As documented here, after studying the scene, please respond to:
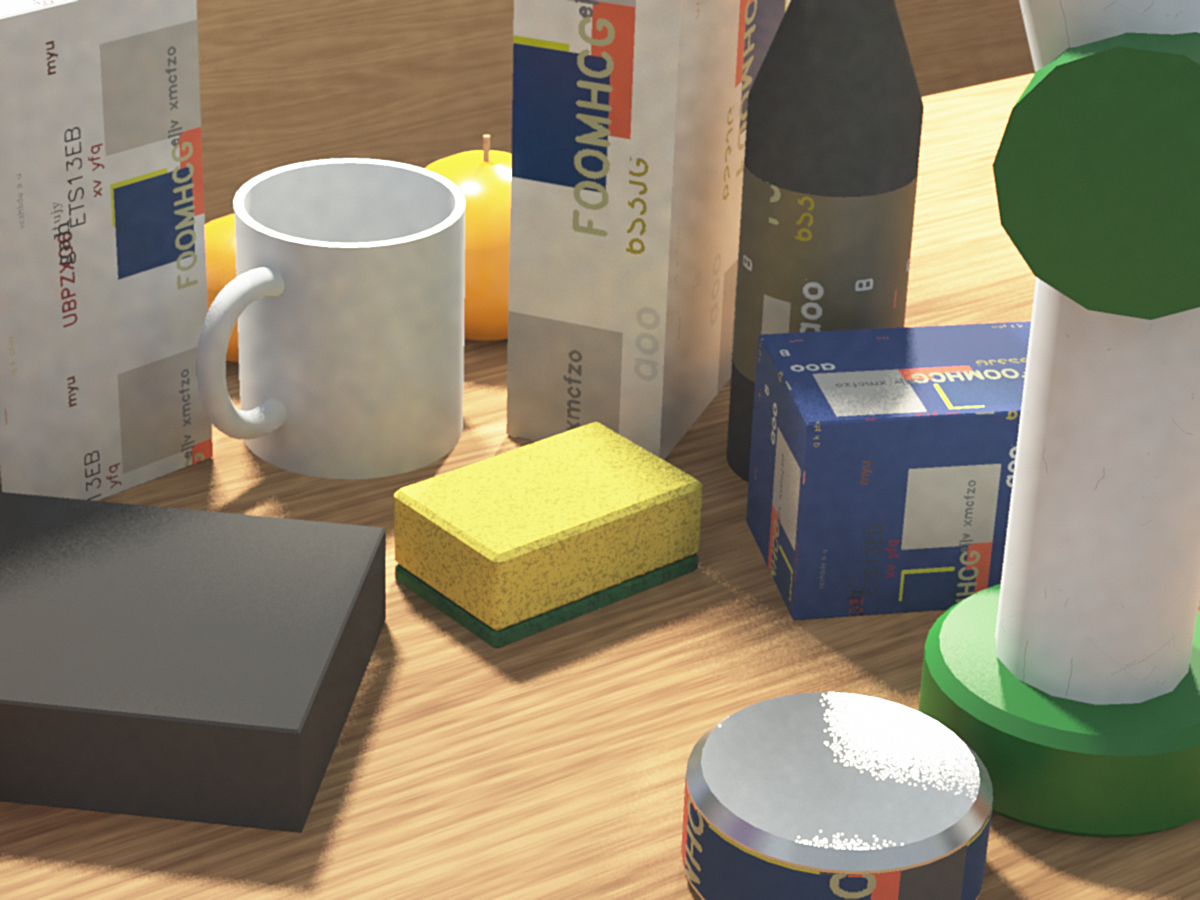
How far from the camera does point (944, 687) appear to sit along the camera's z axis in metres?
0.803

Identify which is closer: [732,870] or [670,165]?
[732,870]

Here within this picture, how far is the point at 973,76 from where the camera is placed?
1748 millimetres

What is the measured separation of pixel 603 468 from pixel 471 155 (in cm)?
19.8

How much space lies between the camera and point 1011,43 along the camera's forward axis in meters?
1.755

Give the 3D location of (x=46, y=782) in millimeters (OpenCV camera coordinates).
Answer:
(-158, 95, 786)

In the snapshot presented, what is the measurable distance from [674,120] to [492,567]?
0.173 metres

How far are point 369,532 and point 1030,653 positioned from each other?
213mm

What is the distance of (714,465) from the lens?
991 mm

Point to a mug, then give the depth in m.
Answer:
(342,320), 0.944 m

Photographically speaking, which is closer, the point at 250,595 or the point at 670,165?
the point at 250,595

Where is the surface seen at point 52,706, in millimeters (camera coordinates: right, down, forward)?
(-154, 72, 774)

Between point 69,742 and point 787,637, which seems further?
point 787,637

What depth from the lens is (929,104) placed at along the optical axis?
4.375 feet

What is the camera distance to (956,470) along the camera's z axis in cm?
88.0

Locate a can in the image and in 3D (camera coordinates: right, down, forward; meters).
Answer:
[834, 804], at (0.063, 0.096, 0.743)

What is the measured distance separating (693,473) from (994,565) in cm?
13.2

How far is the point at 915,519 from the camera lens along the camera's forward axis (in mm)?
886

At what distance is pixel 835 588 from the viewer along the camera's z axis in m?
0.892
